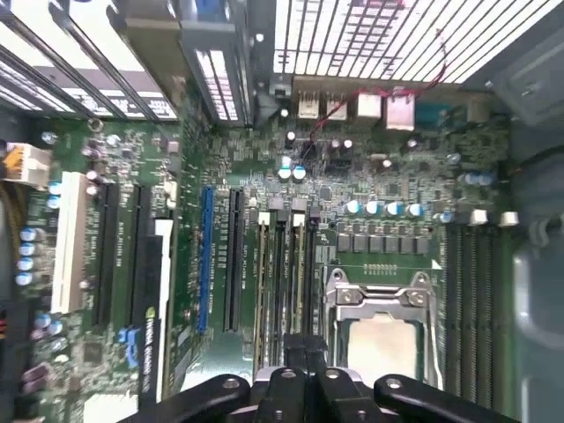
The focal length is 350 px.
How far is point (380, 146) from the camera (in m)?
0.24
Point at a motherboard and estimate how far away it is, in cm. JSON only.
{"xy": [189, 242], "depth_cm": 17.8}
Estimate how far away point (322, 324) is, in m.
0.22
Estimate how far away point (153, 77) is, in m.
0.17
